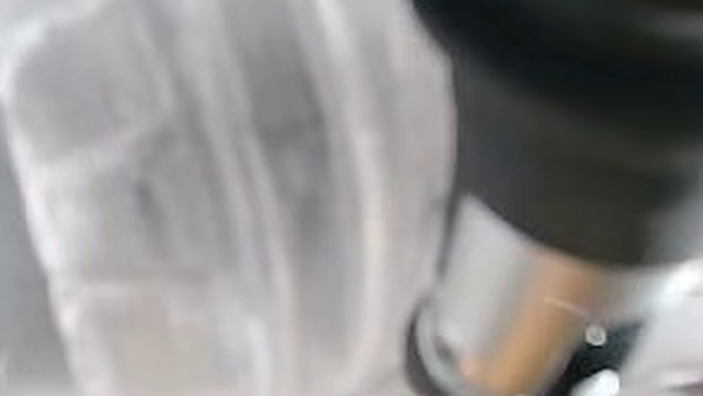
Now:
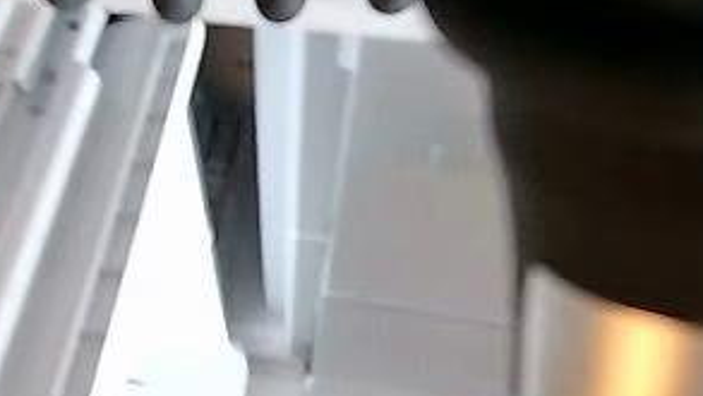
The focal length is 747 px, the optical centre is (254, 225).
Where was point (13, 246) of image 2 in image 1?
out of view
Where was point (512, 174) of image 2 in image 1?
on the gripper
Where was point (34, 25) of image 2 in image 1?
out of view
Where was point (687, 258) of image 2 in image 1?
on the gripper
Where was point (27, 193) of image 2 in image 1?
out of view
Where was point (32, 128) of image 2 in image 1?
out of view
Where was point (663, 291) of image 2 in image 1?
on the gripper
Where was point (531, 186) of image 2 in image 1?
on the gripper
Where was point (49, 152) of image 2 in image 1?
out of view
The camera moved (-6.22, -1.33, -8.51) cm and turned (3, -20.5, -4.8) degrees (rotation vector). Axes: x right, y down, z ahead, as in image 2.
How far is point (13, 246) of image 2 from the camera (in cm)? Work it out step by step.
Same point in image 1: out of view, so can't triangulate
Depth by eye: about 34.5 cm
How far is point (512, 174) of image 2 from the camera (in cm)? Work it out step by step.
Same point in image 1: it moves with the camera, so can't triangulate
Depth by eye: about 7.8 cm
